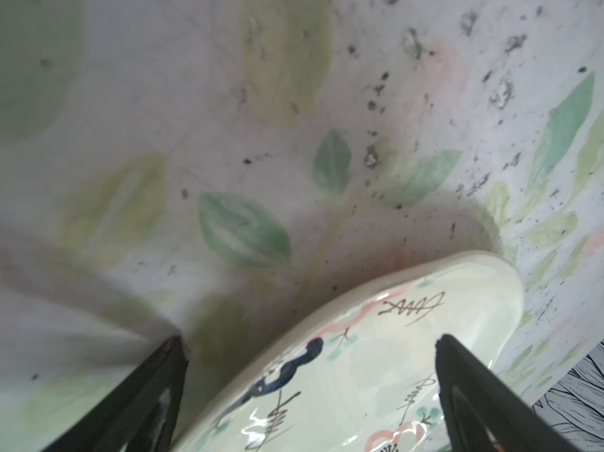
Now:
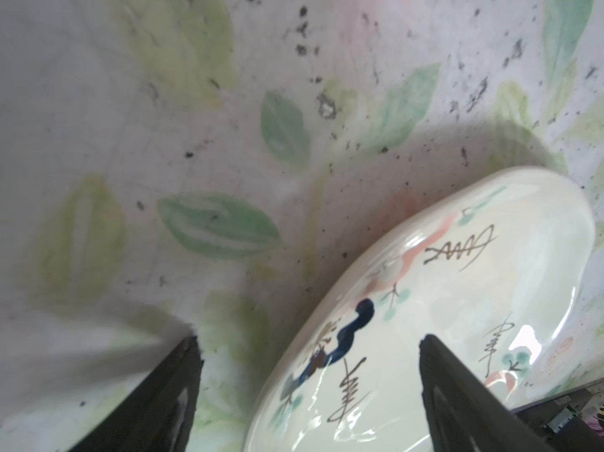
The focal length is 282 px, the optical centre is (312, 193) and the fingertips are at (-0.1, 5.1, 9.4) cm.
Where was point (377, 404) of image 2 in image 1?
[295, 438]
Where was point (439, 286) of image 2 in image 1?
[384, 336]
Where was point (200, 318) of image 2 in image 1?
[190, 316]
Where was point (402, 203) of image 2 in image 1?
[395, 255]
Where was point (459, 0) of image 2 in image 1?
[492, 108]
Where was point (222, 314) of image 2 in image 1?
[211, 317]
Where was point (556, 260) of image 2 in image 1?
[489, 336]
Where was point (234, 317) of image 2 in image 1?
[220, 322]
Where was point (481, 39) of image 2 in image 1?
[495, 143]
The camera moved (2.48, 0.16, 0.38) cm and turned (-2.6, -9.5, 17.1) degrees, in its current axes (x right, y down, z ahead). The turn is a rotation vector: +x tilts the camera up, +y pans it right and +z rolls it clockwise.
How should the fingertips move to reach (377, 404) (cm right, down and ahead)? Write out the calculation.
Match in image 1: (295, 438)
Lens distortion: small, but non-square pixels can throw off triangulation
Estimated depth ≈ 14.7 cm
Right of the camera ≈ 3.4 cm
Down from the camera ≈ 10.3 cm
Offset = (right, down, depth) - fingertips = (3.4, 10.3, 14.7) - (-0.1, 5.1, 9.4) = (3.5, 5.2, 5.3) cm
Would the fingertips close on that exact spot? no
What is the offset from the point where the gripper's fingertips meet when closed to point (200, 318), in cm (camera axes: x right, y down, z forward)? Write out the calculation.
Match in image 1: (190, 316)
Lens distortion: small
Without the rotation = (190, 316) rotated by (2.6, 9.5, -17.1) degrees = (280, 318)
Shift in x = 280 - 200 = 80 px
Pixels from centre = 280 - 312 = -32 px
Depth = (focal length × move right - pixels from centre × move ahead) / shift = (282 × 2.48 - (-32) × 0.38) / 80 = (699.36 - (-12.16)) / 80 = 711.52 / 80 = 8.9 cm
Right of the camera ≈ -3.5 cm
Down from the camera ≈ 3.7 cm
Offset = (right, down, depth) - fingertips = (-3.5, 3.7, 8.9) - (-0.1, 5.1, 9.4) = (-3.4, -1.4, -0.5) cm
Would the fingertips close on that exact spot? maybe
